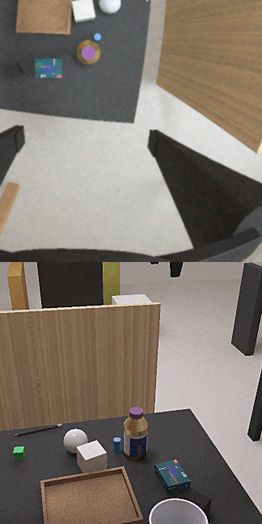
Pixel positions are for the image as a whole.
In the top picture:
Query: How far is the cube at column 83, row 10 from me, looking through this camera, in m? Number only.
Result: 0.406
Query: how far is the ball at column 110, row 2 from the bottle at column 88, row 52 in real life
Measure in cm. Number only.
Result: 14.8
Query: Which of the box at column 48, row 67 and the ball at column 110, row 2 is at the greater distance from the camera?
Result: box
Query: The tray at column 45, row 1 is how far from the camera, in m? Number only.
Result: 0.410
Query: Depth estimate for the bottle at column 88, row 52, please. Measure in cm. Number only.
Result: 38.7
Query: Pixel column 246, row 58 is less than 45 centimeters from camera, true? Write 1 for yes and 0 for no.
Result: 0
